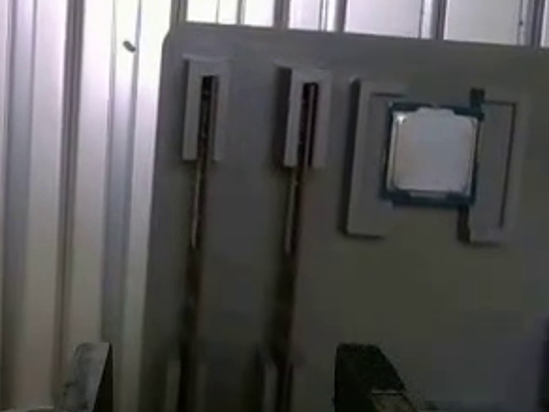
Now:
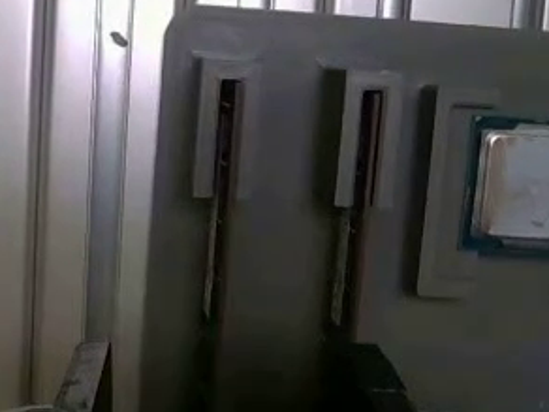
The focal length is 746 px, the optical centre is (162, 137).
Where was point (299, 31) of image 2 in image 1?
[260, 40]
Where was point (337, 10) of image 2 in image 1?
[290, 25]
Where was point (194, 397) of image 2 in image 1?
[184, 311]
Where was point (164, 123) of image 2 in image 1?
[162, 107]
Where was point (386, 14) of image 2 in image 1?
[327, 27]
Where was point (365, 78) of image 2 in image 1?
[305, 74]
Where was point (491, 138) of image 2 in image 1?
[400, 118]
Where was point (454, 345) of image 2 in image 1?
[377, 273]
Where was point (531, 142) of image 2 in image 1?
[429, 120]
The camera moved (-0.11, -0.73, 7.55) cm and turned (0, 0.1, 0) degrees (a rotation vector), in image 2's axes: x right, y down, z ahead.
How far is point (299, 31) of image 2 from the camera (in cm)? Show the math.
Match in image 1: (260, 40)
Lens distortion: small
Corrected for the turn = (260, 40) rotated by (0, -0.1, 0) degrees = (259, 40)
Parallax in x = 259 - 299 = -40 px
Pixels from centre = 259 - 162 = 97 px
Depth = (focal length · move right - pixels from centre · move ahead) / parallax = (746 · (-0.11) - 97 · 7.55) / (-40) = (-82.06 - 732.35) / (-40) = -814.41 / (-40) = 20.4 cm
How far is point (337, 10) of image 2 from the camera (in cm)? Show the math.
Match in image 1: (290, 25)
Lens distortion: small
Corrected for the turn = (290, 25) rotated by (0, -0.1, 0) degrees = (289, 25)
Parallax in x = 289 - 337 = -48 px
Pixels from centre = 289 - 162 = 127 px
Depth = (focal length · move right - pixels from centre · move ahead) / parallax = (746 · (-0.11) - 127 · 7.55) / (-48) = (-82.06 - 958.85) / (-48) = -1040.91 / (-48) = 21.7 cm
